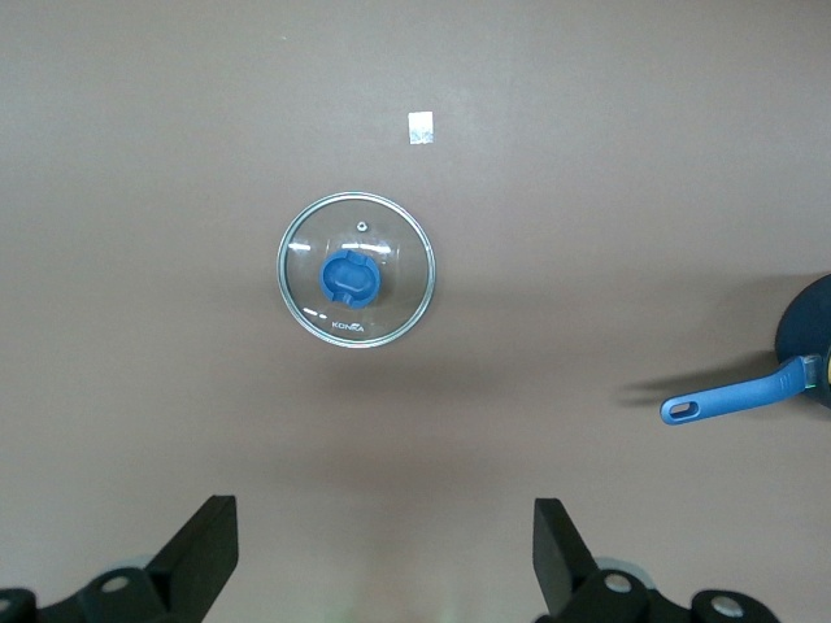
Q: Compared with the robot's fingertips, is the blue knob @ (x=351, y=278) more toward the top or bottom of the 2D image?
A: The blue knob @ (x=351, y=278) is closer to the top edge than the robot's fingertips.
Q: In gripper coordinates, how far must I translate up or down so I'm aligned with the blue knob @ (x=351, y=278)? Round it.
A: For the arm to point straight at the blue knob @ (x=351, y=278), its up/down shift in the gripper's frame is 7 cm up.
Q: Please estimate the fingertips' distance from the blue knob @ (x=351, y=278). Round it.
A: The straight-line distance between the gripper tips and the blue knob @ (x=351, y=278) is 37 cm.
